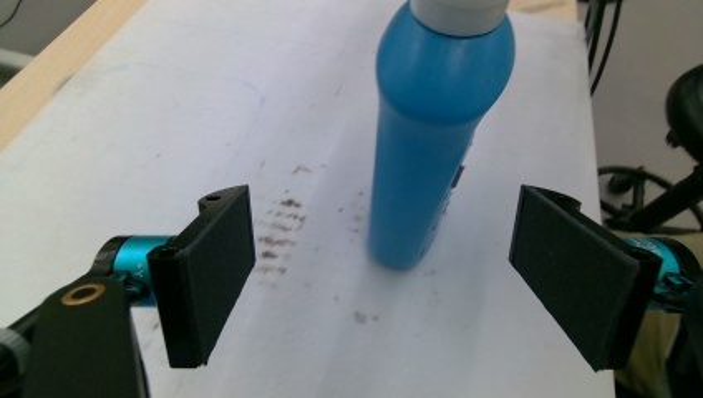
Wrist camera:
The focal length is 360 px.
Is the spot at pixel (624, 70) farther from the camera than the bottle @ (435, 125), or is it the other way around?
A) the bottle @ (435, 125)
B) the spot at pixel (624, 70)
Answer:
B
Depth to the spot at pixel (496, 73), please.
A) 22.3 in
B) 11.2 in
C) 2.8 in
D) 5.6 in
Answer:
D
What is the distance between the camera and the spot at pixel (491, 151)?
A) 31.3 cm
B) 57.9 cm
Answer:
A
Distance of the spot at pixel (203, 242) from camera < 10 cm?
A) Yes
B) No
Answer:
A
